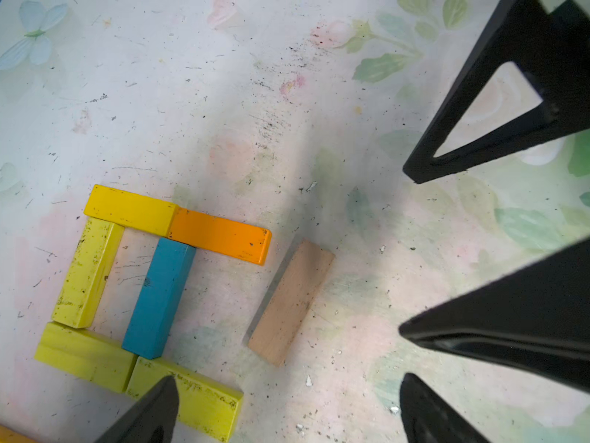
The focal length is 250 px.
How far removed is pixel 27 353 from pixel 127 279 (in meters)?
0.109

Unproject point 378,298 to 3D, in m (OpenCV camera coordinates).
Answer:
(0.065, 0.057, 0.194)

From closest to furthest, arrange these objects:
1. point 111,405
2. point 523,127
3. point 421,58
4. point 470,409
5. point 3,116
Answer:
point 523,127 → point 470,409 → point 111,405 → point 421,58 → point 3,116

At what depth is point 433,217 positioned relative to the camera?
0.205m

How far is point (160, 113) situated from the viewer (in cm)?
26.3

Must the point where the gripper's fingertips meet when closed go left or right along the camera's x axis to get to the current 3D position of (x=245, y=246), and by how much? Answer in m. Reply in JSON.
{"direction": "left", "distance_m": 0.039}

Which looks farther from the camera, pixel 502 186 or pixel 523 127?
pixel 502 186

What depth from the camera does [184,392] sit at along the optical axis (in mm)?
176

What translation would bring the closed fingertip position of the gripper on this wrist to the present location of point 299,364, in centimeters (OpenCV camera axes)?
(0.6, 4.8, 9.5)

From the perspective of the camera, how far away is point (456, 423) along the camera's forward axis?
0.214ft

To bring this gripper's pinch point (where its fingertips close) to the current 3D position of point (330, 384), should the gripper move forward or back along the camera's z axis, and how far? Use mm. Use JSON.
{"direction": "forward", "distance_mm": 89}

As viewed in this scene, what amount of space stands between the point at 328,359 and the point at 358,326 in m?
0.033

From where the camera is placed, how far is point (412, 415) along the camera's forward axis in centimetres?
8.0

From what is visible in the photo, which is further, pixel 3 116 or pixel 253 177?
pixel 3 116

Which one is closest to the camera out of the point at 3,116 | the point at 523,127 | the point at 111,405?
the point at 523,127

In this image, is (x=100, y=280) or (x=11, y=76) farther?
(x=11, y=76)

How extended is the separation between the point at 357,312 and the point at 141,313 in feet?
0.569

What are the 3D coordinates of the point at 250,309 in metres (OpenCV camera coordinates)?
(-0.037, 0.069, 0.201)

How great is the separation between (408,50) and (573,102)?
0.595 feet

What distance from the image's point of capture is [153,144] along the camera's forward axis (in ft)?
0.833

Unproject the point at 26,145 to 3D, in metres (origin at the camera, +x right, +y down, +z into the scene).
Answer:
(-0.298, -0.079, 0.272)

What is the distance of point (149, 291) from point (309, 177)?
16.3cm

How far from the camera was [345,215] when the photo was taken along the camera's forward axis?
0.702 ft

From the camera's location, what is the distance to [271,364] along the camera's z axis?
0.189 metres

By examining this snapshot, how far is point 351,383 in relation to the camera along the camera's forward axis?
18.0cm

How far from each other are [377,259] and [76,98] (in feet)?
1.178

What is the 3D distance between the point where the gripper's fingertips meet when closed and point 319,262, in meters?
0.105
